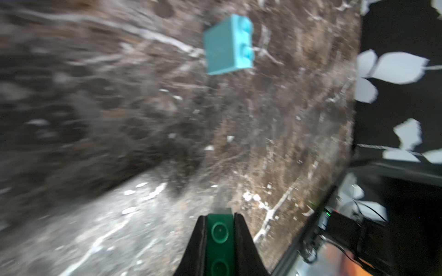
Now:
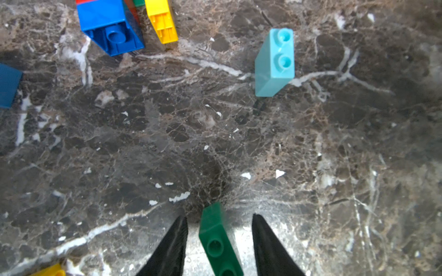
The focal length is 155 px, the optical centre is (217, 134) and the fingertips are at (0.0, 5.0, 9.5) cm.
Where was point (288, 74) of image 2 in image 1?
[248, 64]
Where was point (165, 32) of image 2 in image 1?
out of view
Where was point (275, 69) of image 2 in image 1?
[240, 59]
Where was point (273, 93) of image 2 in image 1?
[225, 72]
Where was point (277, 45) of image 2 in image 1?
[241, 34]
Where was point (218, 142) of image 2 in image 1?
[182, 127]
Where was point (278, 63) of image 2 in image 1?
[243, 53]
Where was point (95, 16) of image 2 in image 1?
out of view
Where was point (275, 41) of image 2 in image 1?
[239, 29]
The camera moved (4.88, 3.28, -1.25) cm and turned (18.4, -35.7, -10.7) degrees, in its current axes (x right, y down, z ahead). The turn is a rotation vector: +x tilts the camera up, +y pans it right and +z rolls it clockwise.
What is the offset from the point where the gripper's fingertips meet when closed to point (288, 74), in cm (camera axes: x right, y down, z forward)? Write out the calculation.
Same point in image 1: (248, 64)
Lens distortion: small
Corrected for the turn = (248, 64) rotated by (-18.4, 35.7, 10.7) degrees = (386, 122)
Parallax in x = 386 - 288 = 98 px
Pixels from centre = 386 - 217 = 169 px
Depth = (focal length * move right - pixels from centre * move ahead) / parallax = (155 * 4.88 - 169 * (-1.25)) / 98 = (756.4 - (-211.25)) / 98 = 967.65 / 98 = 9.9 cm
Right of the camera ≈ 4.6 cm
Down from the camera ≈ -3.5 cm
From the fingertips = (right, down, depth) - fingertips = (4.6, -3.5, 9.9) - (0.0, 5.0, 9.5) = (4.6, -8.5, 0.4) cm
Is that point where the fingertips would close? no
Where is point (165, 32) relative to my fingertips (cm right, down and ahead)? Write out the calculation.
Same point in image 1: out of view, so can't triangulate
Estimated depth ≈ 12.9 cm
Right of the camera ≈ -4.3 cm
Down from the camera ≈ -7.9 cm
From the fingertips = (right, down, depth) - fingertips = (-4.3, -7.9, 12.9) - (0.0, 5.0, 9.5) = (-4.3, -12.9, 3.4) cm
Is that point where the fingertips would close? no
